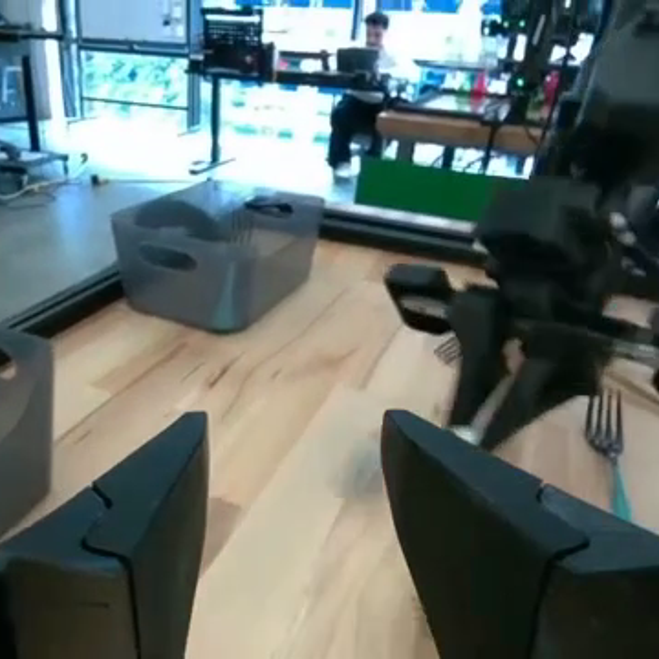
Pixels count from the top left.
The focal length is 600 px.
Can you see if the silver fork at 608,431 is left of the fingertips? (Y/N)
N.

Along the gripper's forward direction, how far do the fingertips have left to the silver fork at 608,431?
Close to 0.254 m.

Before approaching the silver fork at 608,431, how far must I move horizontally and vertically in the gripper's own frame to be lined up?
It's 0.235 m right and 0.140 m down in the gripper's frame.

